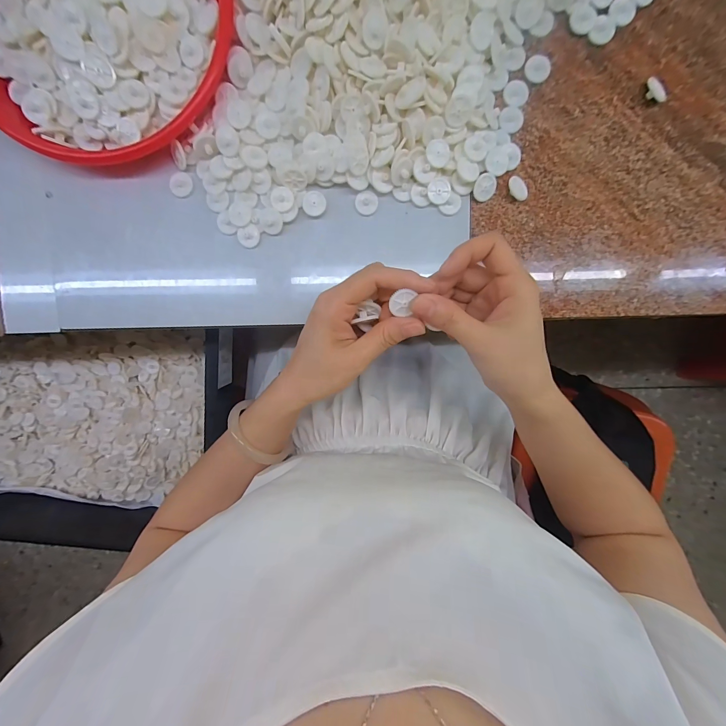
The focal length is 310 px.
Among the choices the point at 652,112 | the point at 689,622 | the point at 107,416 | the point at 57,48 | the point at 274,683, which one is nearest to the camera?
the point at 274,683

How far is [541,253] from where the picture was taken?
0.29 meters

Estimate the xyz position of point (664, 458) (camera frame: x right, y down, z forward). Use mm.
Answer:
(558, 177, 582)

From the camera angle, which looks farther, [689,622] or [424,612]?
[689,622]

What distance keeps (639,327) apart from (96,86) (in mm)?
1302

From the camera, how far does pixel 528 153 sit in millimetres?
288

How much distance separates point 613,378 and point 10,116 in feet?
4.61

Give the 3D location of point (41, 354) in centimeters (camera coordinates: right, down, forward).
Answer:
(-50.1, -1.3, 49.1)

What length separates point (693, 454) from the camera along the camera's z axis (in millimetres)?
1087

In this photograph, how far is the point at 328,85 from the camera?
0.26 metres

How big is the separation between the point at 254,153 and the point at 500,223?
230 millimetres

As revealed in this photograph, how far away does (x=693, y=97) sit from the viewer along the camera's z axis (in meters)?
0.28

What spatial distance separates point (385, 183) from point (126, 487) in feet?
1.94

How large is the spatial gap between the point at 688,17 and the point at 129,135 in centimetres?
50.0

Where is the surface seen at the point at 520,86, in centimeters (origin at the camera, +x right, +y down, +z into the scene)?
(14.0, -24.6, 28.0)

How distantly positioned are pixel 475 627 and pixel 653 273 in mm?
335

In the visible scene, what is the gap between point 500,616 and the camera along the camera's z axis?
0.16 metres

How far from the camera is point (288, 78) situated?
10.52 inches

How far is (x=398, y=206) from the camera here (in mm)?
291

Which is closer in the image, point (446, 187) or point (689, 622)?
point (689, 622)

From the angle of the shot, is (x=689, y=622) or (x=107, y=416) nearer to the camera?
(x=689, y=622)

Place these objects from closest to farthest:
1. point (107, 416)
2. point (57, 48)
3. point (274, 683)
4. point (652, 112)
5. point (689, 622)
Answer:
point (274, 683) < point (689, 622) < point (57, 48) < point (652, 112) < point (107, 416)

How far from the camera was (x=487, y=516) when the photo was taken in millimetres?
195
